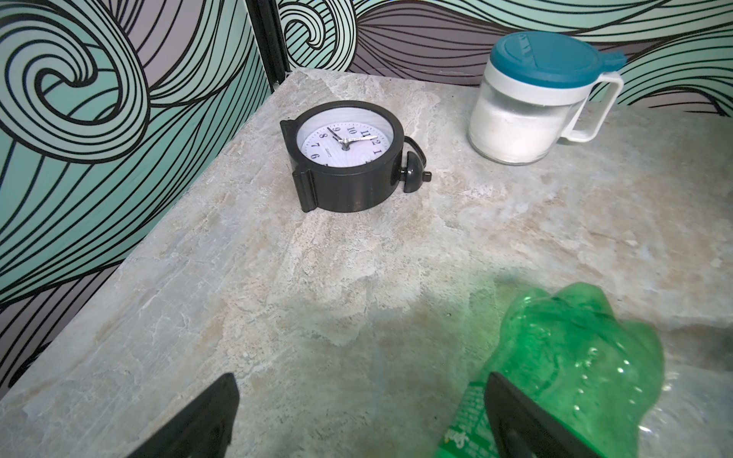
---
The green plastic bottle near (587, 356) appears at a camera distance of 108 millimetres.
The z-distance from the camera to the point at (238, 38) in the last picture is 347 millimetres.
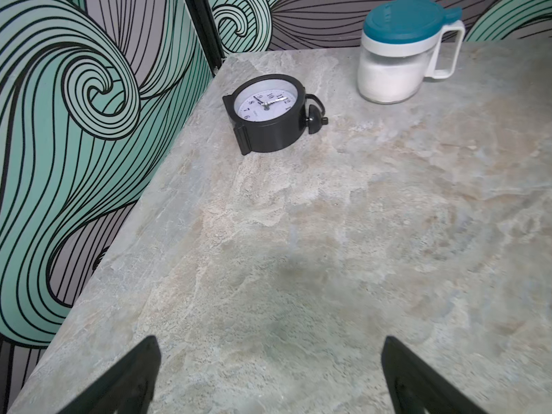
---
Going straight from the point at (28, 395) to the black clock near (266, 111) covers 364 millimetres.
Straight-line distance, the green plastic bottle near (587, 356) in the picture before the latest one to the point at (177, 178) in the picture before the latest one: 379 millimetres.
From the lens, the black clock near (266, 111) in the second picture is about 303 millimetres away.
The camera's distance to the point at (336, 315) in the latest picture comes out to 199 millimetres.
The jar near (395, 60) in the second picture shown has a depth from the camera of 281 millimetres.
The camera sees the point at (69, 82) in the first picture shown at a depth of 198 millimetres.
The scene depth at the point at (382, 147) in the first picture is 225 millimetres.
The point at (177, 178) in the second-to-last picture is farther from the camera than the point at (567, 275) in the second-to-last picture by 108 millimetres.
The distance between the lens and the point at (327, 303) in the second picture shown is 205 millimetres.
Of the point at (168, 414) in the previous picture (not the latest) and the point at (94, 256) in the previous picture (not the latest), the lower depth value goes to the point at (168, 414) in the previous picture (not the latest).
